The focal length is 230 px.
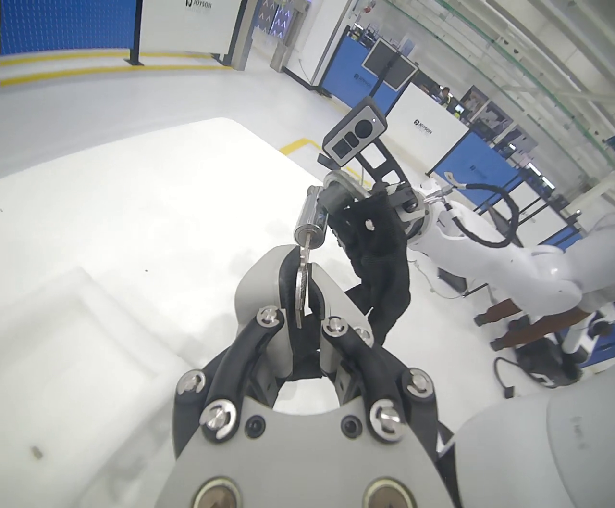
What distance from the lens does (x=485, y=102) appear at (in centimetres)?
335.6

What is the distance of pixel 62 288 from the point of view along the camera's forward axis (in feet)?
0.775

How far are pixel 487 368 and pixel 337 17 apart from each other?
416.4 centimetres

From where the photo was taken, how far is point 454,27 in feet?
10.277

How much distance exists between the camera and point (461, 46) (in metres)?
3.248

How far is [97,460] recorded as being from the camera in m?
0.162

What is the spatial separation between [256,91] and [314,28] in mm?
1347

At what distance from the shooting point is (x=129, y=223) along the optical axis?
0.324 metres

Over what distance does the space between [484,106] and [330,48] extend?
8.303 feet

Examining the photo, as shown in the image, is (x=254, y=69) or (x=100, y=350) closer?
(x=100, y=350)

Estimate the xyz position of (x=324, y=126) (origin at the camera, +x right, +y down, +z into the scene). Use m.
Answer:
(0.321, -1.758, 2.968)

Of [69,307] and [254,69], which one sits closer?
[69,307]

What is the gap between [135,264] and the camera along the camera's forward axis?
296 millimetres

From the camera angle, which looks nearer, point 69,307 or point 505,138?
point 69,307

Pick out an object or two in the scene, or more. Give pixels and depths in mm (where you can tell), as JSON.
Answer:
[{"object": "flat silver key", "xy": [301, 288], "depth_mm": 120}, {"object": "black strap", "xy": [379, 270]}, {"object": "silver lock cylinder", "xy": [311, 219]}]

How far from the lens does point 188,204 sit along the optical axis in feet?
1.292

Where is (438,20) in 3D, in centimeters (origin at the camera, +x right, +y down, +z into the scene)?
(211.8, -366.6, 315.6)

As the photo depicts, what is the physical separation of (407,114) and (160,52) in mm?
3250
